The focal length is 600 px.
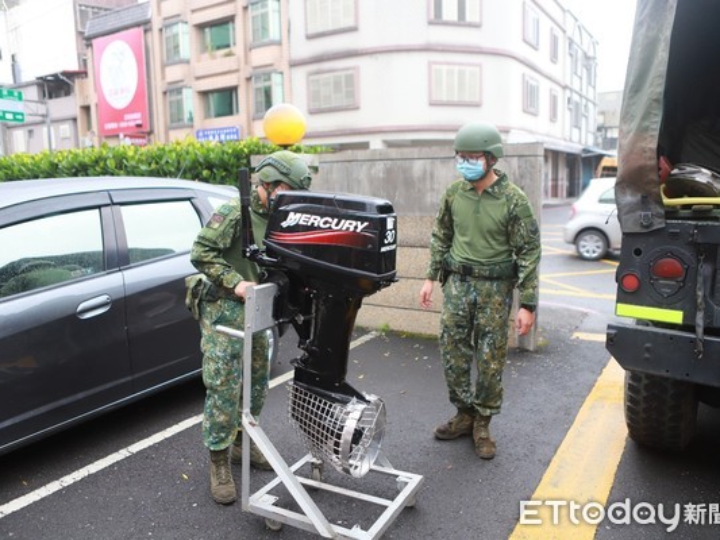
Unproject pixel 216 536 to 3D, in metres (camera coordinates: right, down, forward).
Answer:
(-0.62, 1.15, 2.58)

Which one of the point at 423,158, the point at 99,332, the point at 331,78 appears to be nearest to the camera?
the point at 99,332

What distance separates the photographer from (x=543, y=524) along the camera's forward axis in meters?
2.65

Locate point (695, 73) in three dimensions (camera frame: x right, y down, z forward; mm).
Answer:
(2035, -1194, 3634)

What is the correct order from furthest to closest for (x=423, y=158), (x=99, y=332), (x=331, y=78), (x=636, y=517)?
(x=331, y=78)
(x=423, y=158)
(x=99, y=332)
(x=636, y=517)

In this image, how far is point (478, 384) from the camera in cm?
336

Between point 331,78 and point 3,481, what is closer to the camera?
point 3,481

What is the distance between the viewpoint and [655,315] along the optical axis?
2614 mm

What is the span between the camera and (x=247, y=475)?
252 centimetres

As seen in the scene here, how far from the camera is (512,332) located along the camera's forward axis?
502 centimetres

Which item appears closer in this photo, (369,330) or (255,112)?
(369,330)

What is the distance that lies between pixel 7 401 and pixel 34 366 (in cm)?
20

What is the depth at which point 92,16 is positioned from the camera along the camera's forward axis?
1377 inches

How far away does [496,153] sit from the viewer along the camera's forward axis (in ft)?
10.6

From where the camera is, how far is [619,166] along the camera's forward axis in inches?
109

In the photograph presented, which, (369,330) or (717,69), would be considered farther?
(369,330)

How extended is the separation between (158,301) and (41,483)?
44.6 inches

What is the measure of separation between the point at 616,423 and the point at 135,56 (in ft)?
107

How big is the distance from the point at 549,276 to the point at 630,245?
6916 mm

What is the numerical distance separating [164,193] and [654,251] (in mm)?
2945

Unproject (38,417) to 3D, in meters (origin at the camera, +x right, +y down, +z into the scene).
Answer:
(-1.61, 0.74, 3.00)

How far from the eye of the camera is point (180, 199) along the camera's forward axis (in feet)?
13.4

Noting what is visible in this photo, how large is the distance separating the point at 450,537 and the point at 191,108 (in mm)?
29521
